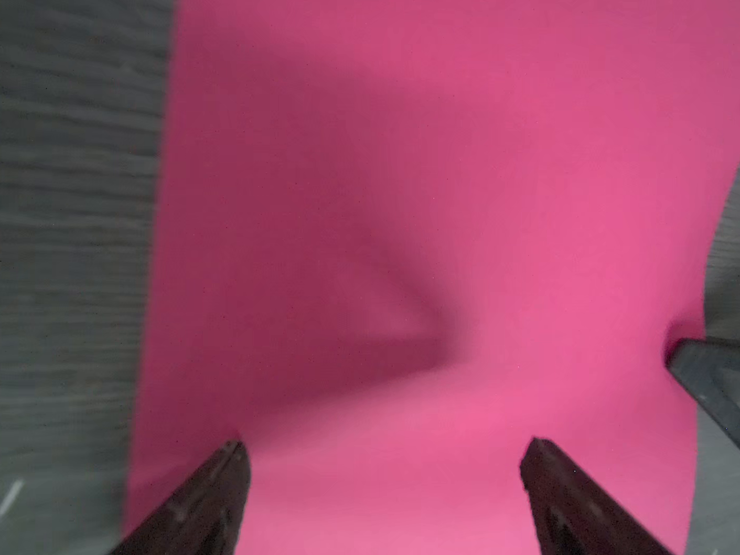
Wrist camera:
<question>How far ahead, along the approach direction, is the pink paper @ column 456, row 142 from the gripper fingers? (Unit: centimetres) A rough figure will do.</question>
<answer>4 cm</answer>
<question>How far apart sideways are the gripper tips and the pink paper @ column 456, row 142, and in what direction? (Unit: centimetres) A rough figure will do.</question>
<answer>2 cm to the right</answer>
